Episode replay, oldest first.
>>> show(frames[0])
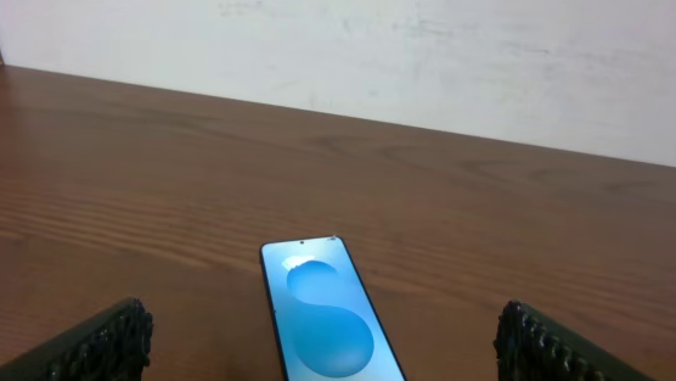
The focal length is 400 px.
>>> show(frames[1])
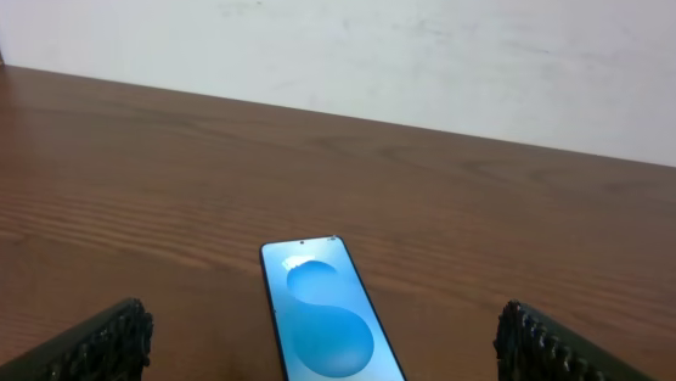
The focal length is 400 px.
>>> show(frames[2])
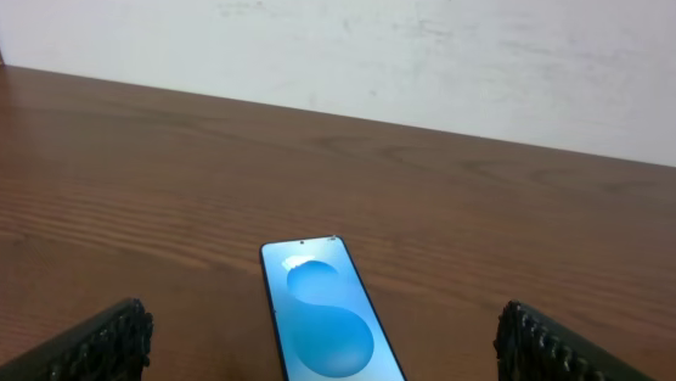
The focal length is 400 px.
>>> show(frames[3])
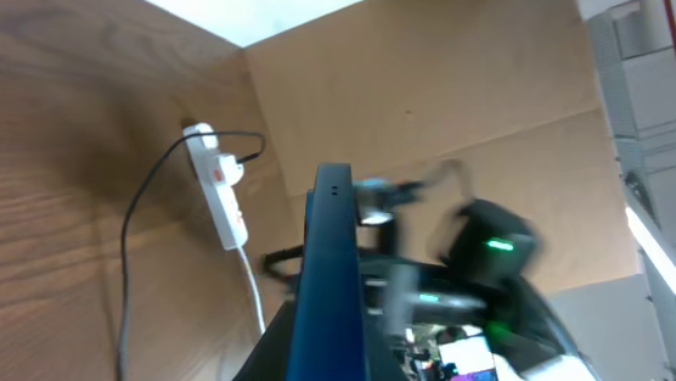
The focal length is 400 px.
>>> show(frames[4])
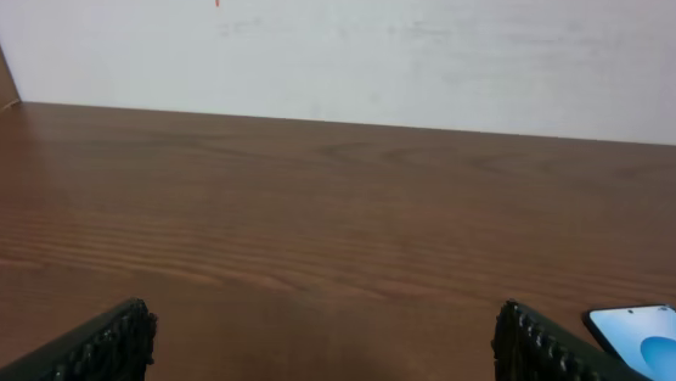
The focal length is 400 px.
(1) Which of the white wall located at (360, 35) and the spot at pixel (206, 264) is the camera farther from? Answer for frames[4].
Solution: the white wall located at (360, 35)
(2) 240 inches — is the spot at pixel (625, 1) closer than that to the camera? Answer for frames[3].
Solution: yes
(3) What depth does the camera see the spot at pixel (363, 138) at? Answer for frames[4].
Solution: 22.5 inches
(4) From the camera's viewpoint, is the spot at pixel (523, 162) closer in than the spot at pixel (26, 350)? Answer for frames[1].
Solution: no
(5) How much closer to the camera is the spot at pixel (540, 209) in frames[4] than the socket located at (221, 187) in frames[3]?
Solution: 7.3 inches
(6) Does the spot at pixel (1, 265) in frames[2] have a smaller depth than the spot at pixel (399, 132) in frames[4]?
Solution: yes
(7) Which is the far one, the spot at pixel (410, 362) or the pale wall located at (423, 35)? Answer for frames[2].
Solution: the pale wall located at (423, 35)
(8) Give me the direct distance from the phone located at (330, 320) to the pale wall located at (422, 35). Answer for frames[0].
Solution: 16.6 inches
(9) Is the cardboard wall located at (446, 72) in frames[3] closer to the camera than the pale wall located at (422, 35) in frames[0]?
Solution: no
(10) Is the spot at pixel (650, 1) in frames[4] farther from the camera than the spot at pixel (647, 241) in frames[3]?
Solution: no
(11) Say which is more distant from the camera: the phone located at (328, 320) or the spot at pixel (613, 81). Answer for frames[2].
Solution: the spot at pixel (613, 81)
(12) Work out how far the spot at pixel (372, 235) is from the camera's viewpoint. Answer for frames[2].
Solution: 15.1 inches
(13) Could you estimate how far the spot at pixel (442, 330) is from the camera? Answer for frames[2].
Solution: 11.9 inches
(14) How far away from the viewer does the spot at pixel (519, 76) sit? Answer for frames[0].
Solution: 22.4 inches
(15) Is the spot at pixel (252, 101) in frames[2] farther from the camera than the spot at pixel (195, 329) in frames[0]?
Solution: yes
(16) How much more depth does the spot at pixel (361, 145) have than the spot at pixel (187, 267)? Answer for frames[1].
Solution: 8.7 inches
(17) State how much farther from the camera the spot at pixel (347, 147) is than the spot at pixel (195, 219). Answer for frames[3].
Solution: 17.0 inches
